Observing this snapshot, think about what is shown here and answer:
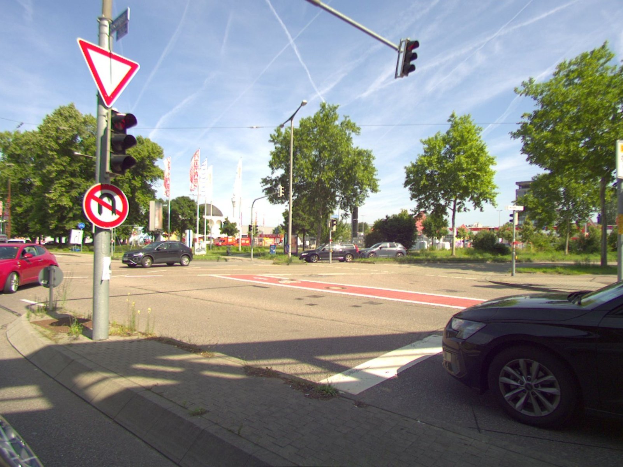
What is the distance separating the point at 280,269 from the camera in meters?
23.0

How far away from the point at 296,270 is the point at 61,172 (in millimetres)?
52281

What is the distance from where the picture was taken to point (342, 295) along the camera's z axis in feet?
37.9

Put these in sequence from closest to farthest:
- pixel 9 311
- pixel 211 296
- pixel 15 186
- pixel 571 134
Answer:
pixel 9 311 → pixel 211 296 → pixel 571 134 → pixel 15 186

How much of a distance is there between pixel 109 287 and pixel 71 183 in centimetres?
5732

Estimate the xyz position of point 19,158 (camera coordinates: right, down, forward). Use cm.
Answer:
(-5453, -1352, 7174)

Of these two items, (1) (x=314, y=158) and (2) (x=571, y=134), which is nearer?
(2) (x=571, y=134)

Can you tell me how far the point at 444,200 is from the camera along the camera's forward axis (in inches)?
1645

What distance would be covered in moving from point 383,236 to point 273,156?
1799cm

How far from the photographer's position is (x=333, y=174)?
33.6 m

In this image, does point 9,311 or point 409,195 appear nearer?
point 9,311

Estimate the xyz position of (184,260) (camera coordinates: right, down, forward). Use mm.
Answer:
(-7970, 1656, 24260)

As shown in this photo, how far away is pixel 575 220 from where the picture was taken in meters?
46.1

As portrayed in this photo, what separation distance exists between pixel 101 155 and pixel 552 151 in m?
58.7

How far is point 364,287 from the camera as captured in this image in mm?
13688

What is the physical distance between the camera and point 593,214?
150 feet

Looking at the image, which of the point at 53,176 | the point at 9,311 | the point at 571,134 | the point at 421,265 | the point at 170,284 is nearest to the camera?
the point at 9,311

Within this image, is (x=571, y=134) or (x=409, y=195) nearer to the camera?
(x=571, y=134)

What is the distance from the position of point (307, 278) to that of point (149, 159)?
5059 centimetres

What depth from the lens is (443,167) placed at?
40.1 m

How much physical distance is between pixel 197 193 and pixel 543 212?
40.8 meters

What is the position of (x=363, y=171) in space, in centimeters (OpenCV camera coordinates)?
(486, -563, 3631)

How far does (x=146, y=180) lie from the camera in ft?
196
